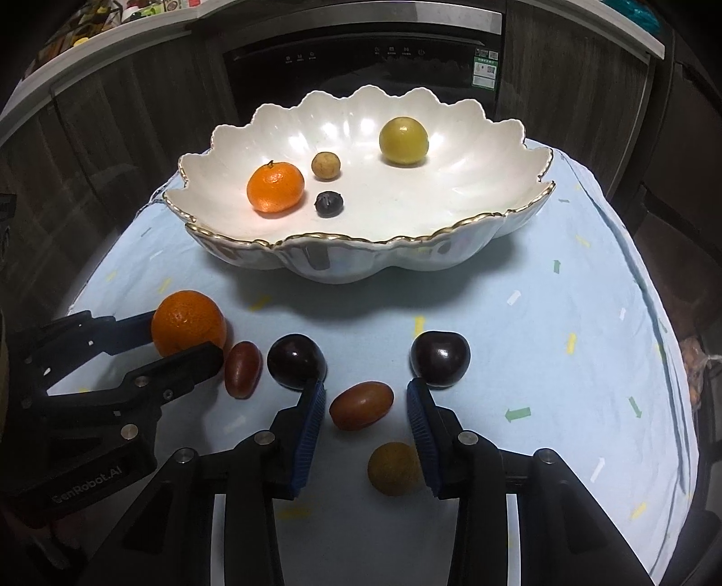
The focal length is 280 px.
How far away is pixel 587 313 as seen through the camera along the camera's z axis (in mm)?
140

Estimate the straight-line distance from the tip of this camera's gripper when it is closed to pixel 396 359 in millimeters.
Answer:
21

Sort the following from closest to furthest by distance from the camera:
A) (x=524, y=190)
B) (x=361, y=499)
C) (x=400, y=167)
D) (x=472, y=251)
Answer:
1. (x=361, y=499)
2. (x=472, y=251)
3. (x=524, y=190)
4. (x=400, y=167)

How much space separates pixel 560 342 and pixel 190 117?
73.4 cm

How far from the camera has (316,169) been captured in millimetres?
217

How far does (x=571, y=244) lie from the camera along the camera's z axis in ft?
0.578

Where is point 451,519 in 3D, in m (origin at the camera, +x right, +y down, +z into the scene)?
(0.037, 0.090, 0.090)

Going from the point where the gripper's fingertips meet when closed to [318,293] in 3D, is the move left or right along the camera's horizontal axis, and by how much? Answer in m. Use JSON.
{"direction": "left", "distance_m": 0.029}

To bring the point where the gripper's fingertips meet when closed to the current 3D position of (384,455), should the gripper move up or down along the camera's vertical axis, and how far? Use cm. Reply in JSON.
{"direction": "down", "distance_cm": 2.0}

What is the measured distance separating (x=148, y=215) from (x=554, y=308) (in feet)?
1.308

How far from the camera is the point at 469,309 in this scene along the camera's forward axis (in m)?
0.151

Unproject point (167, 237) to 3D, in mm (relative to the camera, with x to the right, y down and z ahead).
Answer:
(-190, -70, 211)

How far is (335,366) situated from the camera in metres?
0.137

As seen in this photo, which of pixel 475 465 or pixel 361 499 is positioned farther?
pixel 361 499

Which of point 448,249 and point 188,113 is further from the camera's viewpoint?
point 188,113

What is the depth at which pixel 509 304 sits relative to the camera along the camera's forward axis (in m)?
0.150

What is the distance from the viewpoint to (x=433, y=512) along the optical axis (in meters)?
0.093

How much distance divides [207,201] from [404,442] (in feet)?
0.663

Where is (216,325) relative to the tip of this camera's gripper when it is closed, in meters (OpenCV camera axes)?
(-0.078, -0.029, 0.000)

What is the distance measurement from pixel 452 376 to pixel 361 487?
0.064 meters

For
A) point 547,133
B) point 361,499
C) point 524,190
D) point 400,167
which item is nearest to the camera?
point 361,499

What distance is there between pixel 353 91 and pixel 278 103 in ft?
0.588

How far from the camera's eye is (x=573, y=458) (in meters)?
0.095

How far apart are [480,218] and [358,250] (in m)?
0.047

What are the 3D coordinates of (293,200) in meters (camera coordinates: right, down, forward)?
(-0.054, -0.083, 0.194)

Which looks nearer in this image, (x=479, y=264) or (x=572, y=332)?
(x=572, y=332)

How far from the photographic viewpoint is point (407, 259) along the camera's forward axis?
11.7 cm
